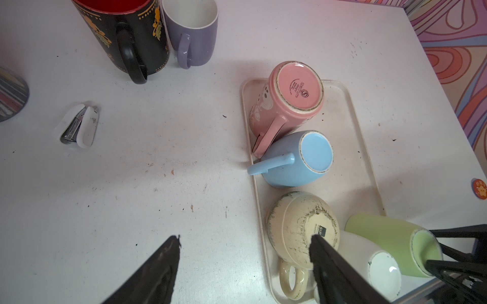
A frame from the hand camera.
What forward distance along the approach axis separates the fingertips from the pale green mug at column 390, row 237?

4.4 inches.

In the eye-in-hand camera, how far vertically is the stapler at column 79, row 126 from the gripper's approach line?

Up by 0.2 inches.

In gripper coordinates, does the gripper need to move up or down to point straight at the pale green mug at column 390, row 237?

Down.

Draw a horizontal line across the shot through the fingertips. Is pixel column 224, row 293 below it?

Yes.

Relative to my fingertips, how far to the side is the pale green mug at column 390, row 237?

Right by 8.8 inches.

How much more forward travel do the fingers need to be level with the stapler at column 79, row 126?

6.9 inches.

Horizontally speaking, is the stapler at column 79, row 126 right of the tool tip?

No.

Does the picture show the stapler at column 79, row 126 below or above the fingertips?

Above.

